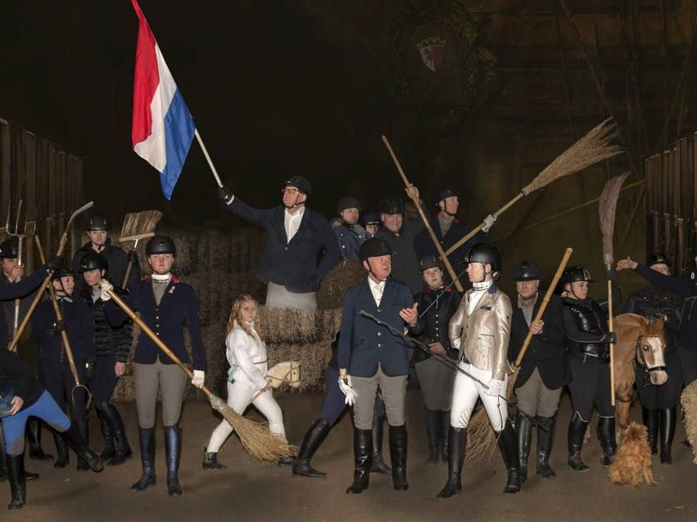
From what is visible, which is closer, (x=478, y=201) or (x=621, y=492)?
(x=621, y=492)

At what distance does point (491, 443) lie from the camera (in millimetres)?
8384

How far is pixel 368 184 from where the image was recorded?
19856mm

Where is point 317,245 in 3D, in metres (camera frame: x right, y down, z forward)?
(-0.28, -0.14, 10.05)

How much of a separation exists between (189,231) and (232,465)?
3.53m

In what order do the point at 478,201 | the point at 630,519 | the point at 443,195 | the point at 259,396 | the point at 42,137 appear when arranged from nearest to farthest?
the point at 630,519
the point at 259,396
the point at 443,195
the point at 42,137
the point at 478,201

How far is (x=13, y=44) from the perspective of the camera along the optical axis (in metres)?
19.3

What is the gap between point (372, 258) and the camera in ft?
26.2

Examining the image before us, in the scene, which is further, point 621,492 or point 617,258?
point 617,258

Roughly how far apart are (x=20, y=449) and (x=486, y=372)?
323 cm

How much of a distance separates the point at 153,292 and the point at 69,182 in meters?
11.1

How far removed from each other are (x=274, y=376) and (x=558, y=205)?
40.4 ft

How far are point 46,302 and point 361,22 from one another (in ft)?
41.6

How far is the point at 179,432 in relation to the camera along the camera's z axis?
808 cm

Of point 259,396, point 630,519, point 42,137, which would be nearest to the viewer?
point 630,519

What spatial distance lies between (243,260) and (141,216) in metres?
2.88

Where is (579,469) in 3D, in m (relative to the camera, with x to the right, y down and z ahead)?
(1.79, 1.62, 8.59)

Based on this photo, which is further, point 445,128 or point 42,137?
point 445,128

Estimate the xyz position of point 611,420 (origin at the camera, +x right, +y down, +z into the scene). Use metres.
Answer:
(2.07, 1.26, 8.74)

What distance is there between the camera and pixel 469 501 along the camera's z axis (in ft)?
25.4

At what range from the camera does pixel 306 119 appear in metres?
19.8

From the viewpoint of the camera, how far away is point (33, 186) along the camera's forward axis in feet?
51.8

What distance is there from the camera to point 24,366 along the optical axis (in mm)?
7666
